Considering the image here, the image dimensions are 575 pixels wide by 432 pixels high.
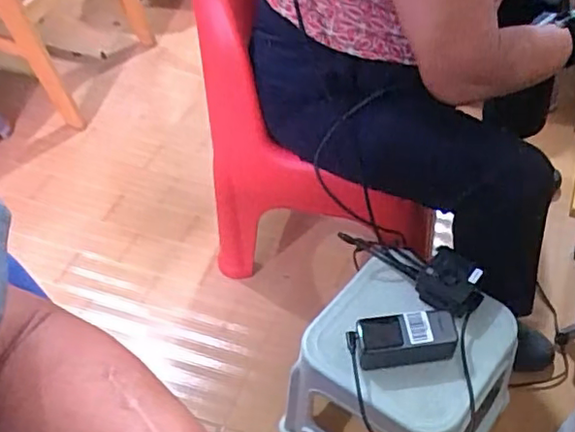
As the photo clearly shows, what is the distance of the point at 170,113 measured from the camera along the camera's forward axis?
172.2cm

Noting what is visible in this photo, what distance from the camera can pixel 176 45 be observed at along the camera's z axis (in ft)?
6.223

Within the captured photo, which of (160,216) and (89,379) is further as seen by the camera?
(160,216)

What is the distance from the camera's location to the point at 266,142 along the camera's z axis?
3.594 feet

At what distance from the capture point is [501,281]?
0.937 m

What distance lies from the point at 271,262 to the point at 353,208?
330mm

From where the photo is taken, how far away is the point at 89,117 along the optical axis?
1.737m

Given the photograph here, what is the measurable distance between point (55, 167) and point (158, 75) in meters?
0.403

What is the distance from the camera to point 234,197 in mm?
1243

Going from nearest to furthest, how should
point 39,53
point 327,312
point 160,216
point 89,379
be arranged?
point 89,379, point 327,312, point 160,216, point 39,53

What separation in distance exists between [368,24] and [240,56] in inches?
10.56

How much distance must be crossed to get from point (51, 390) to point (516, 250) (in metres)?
0.757

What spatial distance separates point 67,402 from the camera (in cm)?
30.2

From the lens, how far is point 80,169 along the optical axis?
5.163ft

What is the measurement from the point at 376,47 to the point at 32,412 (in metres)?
0.709

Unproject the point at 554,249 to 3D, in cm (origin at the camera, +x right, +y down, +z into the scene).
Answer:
(62.0, 7.4, 132.5)

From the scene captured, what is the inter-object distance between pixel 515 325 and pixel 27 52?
4.195 ft

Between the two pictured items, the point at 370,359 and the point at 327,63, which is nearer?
the point at 370,359

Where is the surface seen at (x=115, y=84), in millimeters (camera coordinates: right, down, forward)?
(-422, -318, 1791)

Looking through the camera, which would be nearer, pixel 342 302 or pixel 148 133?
pixel 342 302

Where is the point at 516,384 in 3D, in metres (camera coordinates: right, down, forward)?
(0.421, 0.310, 1.028)

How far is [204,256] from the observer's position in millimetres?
1328

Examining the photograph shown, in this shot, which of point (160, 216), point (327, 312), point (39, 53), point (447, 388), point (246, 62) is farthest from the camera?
point (39, 53)
